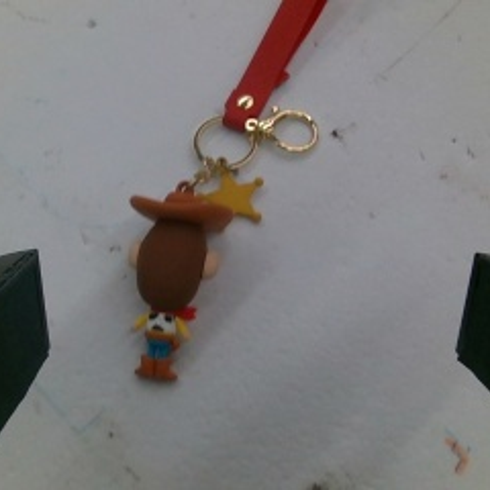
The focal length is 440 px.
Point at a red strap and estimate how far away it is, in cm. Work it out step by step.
Position in the image: (260, 76)
Endpoints: (256, 52), (285, 68)
Apparent span = sqrt((285 - 256)^2 + (68 - 52)^2) = 33 px
Actual span ≈ 1.7 cm
Distance from the camera = focal length * actual span / apparent span = 440 * 1.7 / 33 = 22.7 cm
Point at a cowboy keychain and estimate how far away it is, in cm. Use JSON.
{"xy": [174, 260], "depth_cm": 16.7}
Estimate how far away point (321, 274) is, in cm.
18.3
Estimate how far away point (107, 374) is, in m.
0.18
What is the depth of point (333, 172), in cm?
20.1
